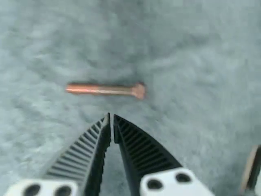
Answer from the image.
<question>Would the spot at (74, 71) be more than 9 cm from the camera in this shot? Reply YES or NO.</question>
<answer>YES</answer>
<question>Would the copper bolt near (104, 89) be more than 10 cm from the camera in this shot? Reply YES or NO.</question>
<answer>YES</answer>
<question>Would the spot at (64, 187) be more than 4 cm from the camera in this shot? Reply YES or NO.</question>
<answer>YES</answer>
